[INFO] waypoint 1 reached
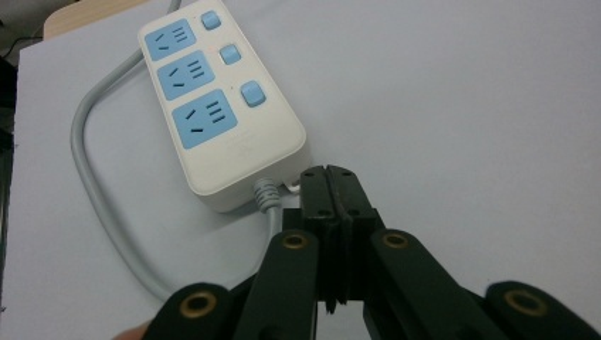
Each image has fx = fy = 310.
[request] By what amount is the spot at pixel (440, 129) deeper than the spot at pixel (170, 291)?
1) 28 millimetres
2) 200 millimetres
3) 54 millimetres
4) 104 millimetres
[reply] 1
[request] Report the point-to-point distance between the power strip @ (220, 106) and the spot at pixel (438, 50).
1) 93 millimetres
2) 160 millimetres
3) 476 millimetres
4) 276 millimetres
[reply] 2
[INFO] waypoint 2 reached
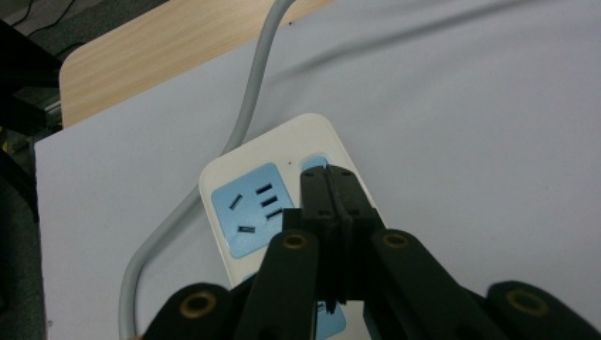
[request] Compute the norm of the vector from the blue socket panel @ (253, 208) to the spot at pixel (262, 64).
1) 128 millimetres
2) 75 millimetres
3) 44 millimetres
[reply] 2
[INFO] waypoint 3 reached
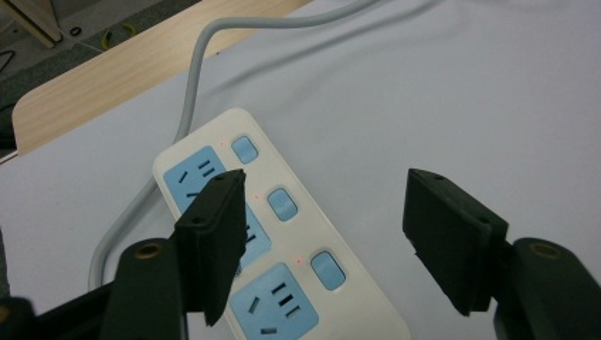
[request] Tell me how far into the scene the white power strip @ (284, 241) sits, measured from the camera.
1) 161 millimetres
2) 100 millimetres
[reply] 1
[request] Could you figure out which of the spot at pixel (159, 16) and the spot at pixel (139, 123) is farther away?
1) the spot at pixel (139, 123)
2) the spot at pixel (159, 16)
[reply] 2
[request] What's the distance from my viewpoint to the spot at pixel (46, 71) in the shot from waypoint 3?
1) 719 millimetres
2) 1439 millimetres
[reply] 2
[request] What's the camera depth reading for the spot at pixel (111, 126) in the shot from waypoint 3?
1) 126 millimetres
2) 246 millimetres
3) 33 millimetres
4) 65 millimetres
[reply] 2
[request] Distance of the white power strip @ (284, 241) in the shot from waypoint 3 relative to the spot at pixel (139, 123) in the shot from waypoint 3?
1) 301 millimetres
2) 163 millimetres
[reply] 2
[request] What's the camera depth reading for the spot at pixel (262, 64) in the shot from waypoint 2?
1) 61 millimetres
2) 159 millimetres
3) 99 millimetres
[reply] 2
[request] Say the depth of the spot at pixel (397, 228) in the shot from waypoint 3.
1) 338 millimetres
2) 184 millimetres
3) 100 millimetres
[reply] 2
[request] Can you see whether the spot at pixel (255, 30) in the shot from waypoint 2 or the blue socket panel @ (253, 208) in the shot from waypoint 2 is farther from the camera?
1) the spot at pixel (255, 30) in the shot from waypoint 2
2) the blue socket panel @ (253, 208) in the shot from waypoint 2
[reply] 1
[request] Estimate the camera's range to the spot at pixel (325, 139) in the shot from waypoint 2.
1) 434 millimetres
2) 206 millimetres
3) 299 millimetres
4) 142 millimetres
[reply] 4
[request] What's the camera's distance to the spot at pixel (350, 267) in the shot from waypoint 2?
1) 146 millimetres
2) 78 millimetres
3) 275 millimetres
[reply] 2
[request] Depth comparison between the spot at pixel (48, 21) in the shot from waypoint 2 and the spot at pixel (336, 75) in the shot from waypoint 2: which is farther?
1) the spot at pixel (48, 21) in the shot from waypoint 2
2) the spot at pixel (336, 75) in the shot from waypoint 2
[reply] 1
